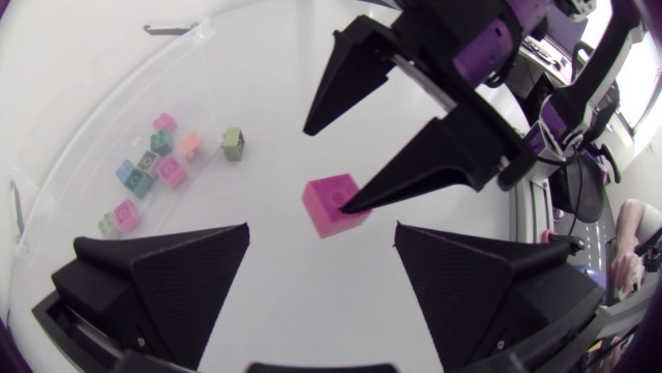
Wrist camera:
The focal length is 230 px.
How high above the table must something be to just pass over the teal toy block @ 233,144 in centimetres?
roughly 3.2 centimeters

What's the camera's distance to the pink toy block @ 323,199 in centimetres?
roughly 13.7 centimeters

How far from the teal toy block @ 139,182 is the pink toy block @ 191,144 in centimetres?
roughly 8.4 centimeters

